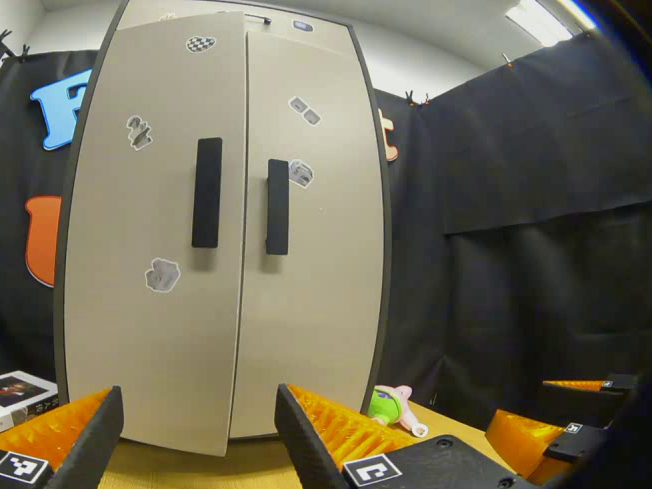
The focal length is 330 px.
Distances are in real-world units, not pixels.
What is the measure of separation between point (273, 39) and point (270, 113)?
17.2 cm

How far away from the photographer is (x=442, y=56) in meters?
1.631

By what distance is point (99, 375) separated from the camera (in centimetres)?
28.7

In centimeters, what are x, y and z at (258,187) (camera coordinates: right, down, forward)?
(-8.0, -7.9, 37.8)

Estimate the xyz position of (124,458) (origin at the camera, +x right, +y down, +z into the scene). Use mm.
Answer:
(-304, 435, 356)

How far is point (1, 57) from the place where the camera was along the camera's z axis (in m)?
0.534

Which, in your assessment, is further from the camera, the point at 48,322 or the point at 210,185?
the point at 48,322

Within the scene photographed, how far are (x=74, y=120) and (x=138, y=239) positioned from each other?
86.2 cm

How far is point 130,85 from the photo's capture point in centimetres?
33.7

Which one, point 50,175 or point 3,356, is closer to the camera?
point 3,356

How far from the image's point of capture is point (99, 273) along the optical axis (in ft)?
0.999

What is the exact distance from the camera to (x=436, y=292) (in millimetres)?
1208

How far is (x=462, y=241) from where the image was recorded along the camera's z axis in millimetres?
1174

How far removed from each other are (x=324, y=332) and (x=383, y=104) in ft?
3.727

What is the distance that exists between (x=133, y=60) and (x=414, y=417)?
34.18 inches

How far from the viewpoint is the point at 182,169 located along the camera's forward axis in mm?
338

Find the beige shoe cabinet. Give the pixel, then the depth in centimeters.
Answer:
[216, 228], 33.6 centimeters

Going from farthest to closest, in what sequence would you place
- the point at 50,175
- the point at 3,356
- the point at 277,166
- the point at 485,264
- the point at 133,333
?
the point at 485,264 → the point at 50,175 → the point at 3,356 → the point at 277,166 → the point at 133,333
